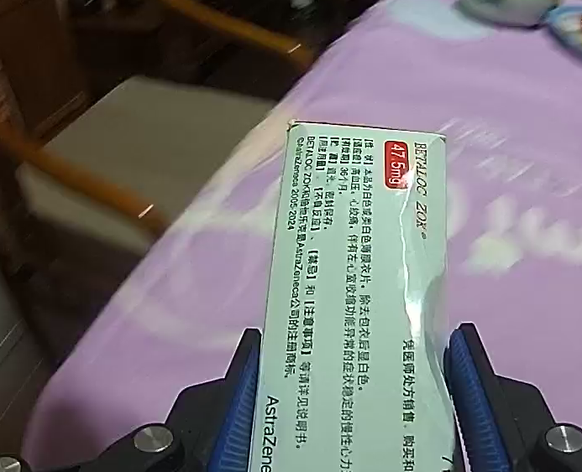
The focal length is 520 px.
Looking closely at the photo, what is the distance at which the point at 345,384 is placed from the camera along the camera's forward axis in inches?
3.96

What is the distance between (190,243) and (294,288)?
215 mm

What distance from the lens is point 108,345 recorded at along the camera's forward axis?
25.9cm

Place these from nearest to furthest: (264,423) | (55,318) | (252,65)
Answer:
1. (264,423)
2. (55,318)
3. (252,65)

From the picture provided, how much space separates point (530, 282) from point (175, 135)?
2.409 feet

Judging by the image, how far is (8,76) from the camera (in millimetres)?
820

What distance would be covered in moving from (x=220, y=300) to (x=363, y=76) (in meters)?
0.309

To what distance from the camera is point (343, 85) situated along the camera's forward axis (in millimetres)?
483

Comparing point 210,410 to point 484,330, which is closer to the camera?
point 210,410

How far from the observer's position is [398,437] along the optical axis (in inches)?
3.75

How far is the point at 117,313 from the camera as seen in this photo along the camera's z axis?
10.83 inches

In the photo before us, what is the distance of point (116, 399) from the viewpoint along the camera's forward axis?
0.237 m

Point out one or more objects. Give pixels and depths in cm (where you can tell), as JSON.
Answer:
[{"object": "pale green medicine box", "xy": [352, 329], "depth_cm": 10.6}, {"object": "counter", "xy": [570, 211], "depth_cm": 35.2}, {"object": "wooden chair", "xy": [41, 144]}]

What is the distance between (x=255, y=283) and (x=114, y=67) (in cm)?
163.9

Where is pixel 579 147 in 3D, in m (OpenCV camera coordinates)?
(0.263, -0.080, 0.418)

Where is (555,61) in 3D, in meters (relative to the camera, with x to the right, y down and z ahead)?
(0.330, -0.221, 0.564)

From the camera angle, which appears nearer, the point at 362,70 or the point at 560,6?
the point at 362,70

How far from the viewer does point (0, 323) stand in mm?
1251
